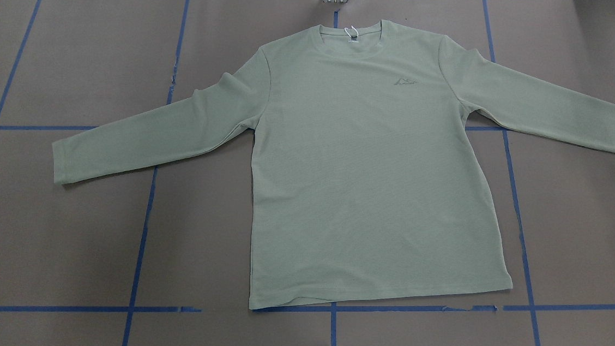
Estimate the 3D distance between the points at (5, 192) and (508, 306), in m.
1.086
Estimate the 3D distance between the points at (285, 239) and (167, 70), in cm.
52.4
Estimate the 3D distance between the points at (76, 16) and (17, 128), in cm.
34.0
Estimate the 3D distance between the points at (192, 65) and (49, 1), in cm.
46.3
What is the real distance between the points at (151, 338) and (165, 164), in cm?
36.1
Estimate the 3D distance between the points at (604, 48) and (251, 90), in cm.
90.4
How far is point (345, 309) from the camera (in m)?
0.760
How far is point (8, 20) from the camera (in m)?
0.990
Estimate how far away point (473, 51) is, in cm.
95.3
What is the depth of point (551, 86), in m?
0.940
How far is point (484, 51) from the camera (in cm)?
98.1
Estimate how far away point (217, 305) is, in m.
0.758
